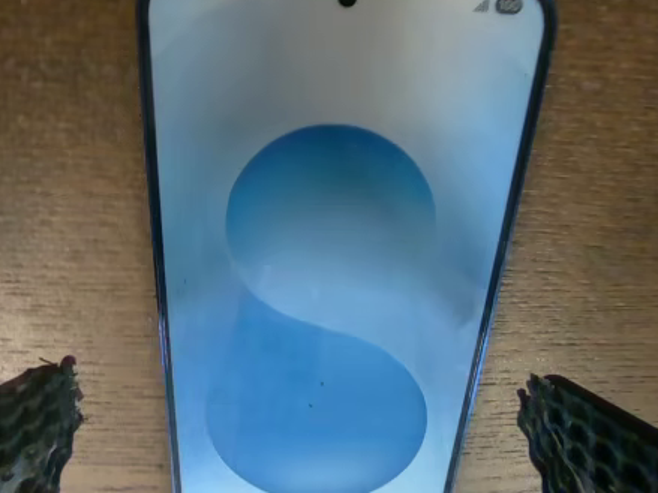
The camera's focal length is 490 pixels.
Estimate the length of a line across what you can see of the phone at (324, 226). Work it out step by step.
Real size ≈ 7.9 cm
Edges: (152, 226), (510, 226)
Apparent size = 510 − 152 = 358 px
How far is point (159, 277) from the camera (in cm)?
11.2
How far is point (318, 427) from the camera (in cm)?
12.4
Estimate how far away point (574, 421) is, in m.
0.08
